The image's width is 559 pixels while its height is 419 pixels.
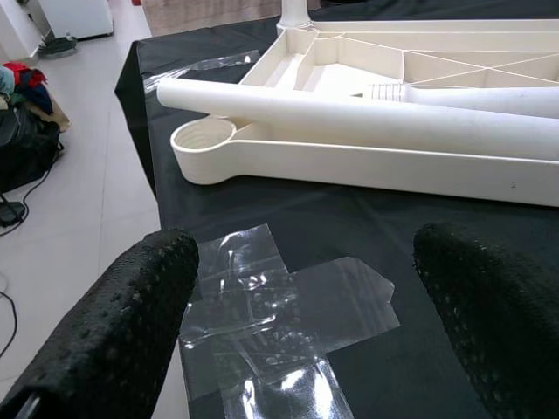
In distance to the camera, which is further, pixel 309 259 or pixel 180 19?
pixel 180 19

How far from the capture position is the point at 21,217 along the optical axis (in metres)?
1.251

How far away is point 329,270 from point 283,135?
0.122 m

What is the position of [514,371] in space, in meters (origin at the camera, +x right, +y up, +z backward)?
(0.040, -0.029, -0.062)

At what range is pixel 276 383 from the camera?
0.161m

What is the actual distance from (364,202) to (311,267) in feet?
0.231

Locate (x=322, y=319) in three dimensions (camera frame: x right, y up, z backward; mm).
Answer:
(20, -58, -184)

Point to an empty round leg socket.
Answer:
(203,140)

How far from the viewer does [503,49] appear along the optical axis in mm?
414

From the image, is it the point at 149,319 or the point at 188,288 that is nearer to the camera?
the point at 149,319

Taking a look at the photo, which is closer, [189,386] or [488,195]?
[189,386]

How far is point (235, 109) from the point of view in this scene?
27.7 centimetres

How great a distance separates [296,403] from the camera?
15.4cm

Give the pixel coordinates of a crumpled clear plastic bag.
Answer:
[279, 305]

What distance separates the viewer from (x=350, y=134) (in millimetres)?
261

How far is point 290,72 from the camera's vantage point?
0.426 m

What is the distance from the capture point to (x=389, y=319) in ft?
0.597

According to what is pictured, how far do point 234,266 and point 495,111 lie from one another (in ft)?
0.725

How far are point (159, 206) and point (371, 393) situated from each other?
0.630 ft
